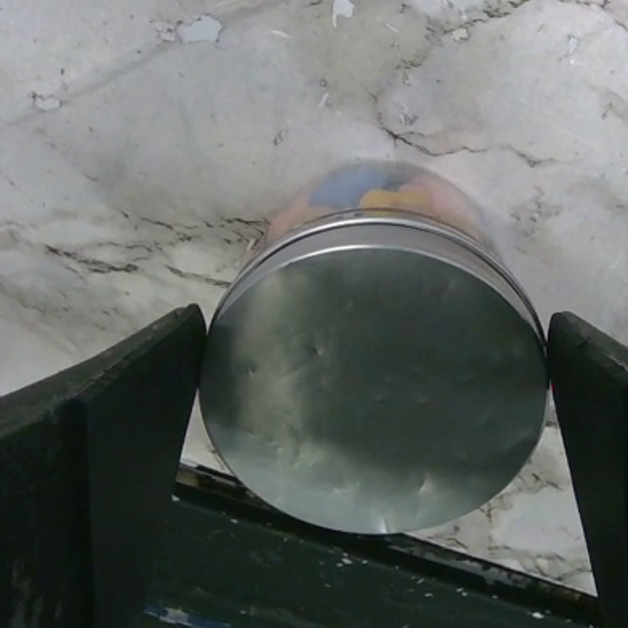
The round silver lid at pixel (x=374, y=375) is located 0.011 m from the end effector's fingertips.
